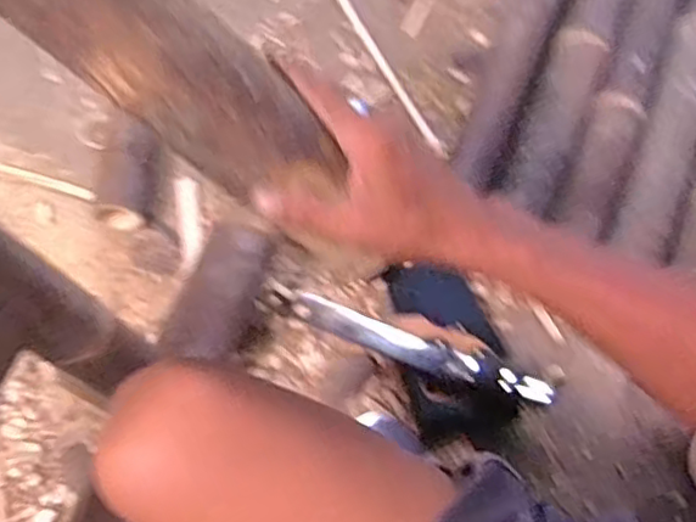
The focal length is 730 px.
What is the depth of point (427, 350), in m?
0.821
